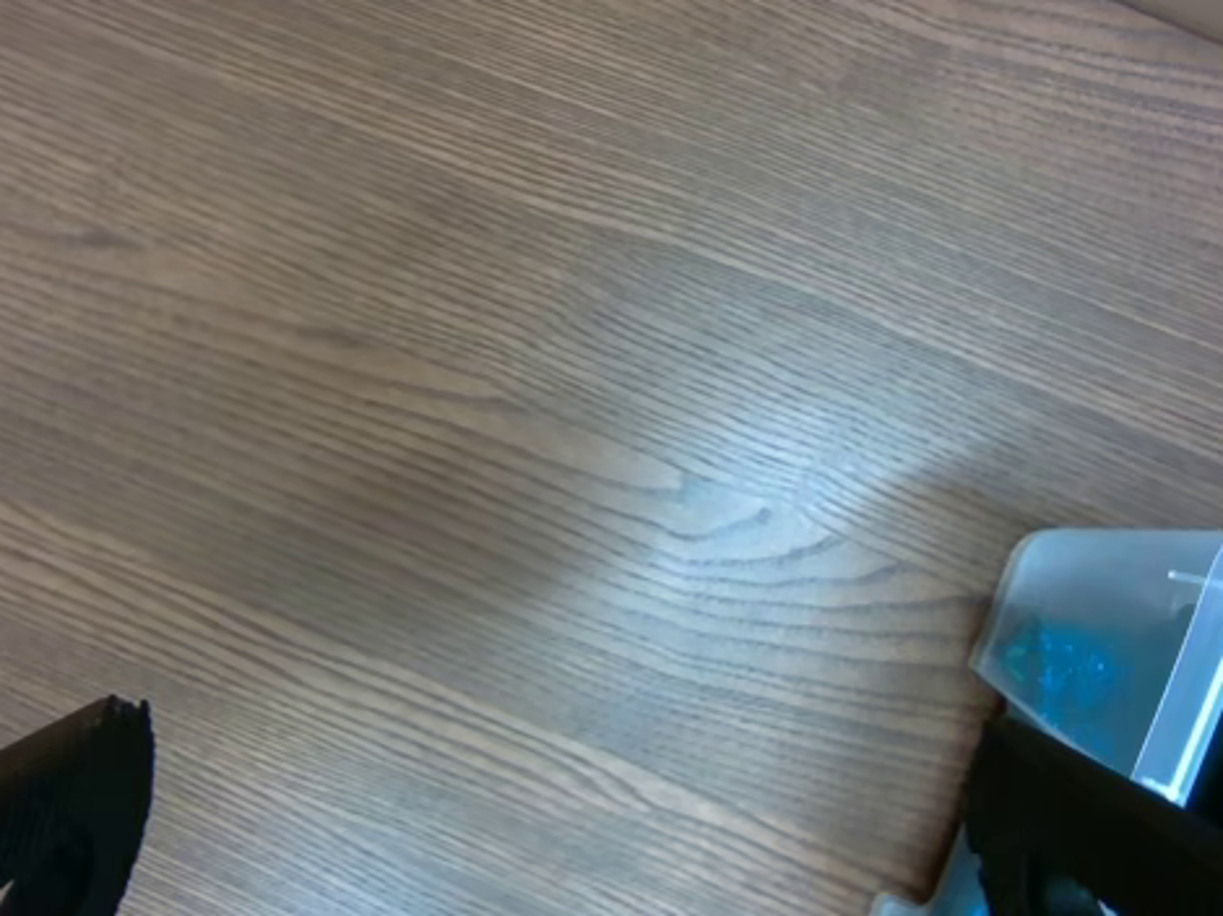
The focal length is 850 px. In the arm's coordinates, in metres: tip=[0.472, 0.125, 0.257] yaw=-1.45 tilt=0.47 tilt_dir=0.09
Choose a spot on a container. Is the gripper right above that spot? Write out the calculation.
Container: pixel (1128, 605)
Spot straight below the gripper: (542, 539)
Error right in the image ≈ 0.198 m
Error up in the image ≈ -0.013 m
Image right, in the arm's axes = (cos(yaw), sin(yaw)) = (cos(-1.45), sin(-1.45)) = (0.121, -0.993)
Image up, in the arm's axes = (-sin(yaw), cos(yaw)) = (0.993, 0.121)
Move = error right × image right + error up × image up = 0.198 × (0.121, -0.993) + (-0.013) × (0.993, 0.121) = (0.011, -0.198) m
Goal = tip + move = (0.472, 0.125) + (0.011, -0.198) = (0.483, -0.073) m
Distance to move = √(0.011² + (-0.198)²) = 0.198 m
Lined up (within 0.02 m)? 0.198 ≥ 0.02, so no
